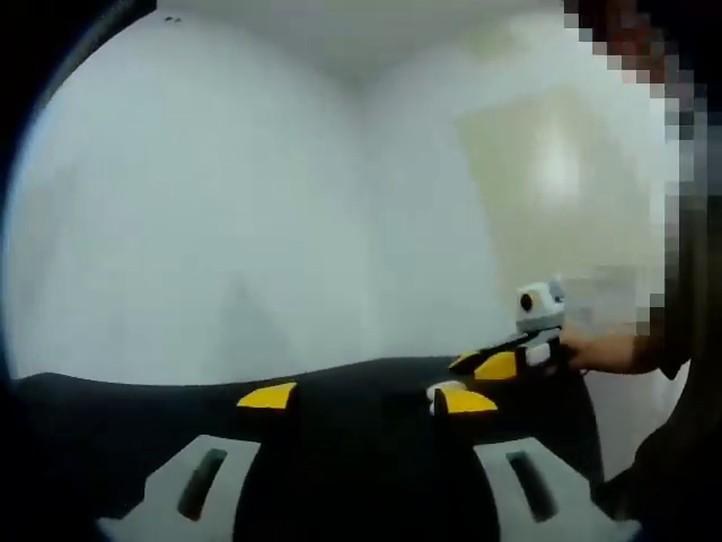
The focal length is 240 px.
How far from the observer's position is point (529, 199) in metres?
0.627

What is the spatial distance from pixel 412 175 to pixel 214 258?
798 mm

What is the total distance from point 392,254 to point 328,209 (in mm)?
311

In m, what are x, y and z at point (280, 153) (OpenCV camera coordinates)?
(-0.321, -0.457, 0.747)

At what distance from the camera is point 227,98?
57.7cm

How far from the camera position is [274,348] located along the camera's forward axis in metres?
0.635

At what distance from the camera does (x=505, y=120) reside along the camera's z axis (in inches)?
25.75

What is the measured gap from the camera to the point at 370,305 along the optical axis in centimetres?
97.1

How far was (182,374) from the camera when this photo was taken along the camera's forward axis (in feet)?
1.364

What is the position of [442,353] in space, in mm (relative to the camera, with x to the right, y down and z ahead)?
(270, 274, 805)

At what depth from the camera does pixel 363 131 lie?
3.651ft

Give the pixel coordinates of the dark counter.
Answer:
(135, 417)

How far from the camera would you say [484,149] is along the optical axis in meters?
0.722

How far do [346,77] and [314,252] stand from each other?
122.3cm

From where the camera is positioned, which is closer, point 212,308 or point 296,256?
point 212,308

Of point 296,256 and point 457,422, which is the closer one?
point 457,422

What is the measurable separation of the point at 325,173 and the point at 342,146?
0.752 feet

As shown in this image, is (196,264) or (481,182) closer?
(196,264)
